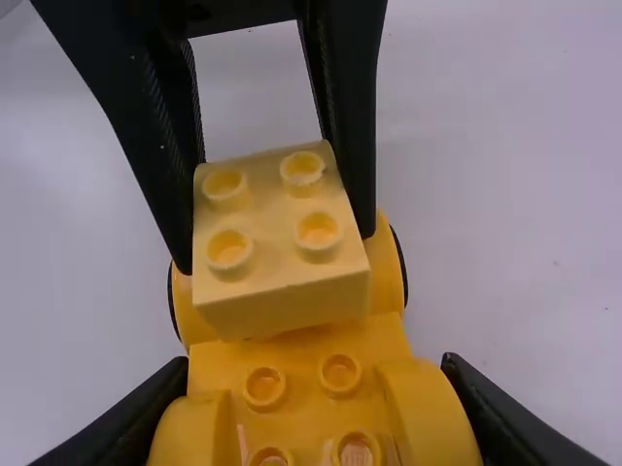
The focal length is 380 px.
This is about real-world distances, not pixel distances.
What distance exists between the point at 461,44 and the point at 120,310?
22.8 centimetres

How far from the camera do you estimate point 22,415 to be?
0.347 ft

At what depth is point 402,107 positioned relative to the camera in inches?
7.36

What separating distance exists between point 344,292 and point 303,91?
0.16 meters

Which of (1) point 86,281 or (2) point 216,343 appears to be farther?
(1) point 86,281

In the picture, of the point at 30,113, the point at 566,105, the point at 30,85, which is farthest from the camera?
the point at 30,85

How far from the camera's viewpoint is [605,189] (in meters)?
0.14

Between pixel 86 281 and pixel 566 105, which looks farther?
pixel 566 105

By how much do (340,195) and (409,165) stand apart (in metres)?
0.09

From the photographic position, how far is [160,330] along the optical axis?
119 mm

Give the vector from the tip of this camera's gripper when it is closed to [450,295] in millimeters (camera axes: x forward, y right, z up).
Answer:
(22, 42, 17)

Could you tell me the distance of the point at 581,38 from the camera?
21.5 cm

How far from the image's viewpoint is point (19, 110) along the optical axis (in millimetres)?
226

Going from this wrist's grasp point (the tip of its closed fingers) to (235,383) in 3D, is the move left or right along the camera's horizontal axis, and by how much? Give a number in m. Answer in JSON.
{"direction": "left", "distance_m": 0.017}

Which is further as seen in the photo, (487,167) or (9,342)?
(487,167)

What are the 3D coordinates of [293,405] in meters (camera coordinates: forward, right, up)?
(0.079, -0.004, -0.035)

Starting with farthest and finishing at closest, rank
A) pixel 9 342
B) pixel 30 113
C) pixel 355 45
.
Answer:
pixel 30 113, pixel 9 342, pixel 355 45

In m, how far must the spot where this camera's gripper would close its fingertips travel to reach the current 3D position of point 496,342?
0.05

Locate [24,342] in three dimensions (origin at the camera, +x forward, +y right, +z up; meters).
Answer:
(0.121, -0.092, -0.034)

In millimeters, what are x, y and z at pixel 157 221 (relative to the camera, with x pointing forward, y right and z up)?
(81, -33, 3)

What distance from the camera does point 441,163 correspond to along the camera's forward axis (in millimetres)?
157

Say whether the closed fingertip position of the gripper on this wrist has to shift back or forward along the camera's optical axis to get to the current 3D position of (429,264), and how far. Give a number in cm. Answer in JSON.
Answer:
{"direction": "forward", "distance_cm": 3.1}

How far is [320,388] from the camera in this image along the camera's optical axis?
80mm

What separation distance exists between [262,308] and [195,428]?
0.02 meters

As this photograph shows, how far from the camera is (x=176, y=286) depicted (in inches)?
3.62

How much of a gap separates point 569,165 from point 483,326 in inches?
3.34

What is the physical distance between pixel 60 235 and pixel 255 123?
99 millimetres
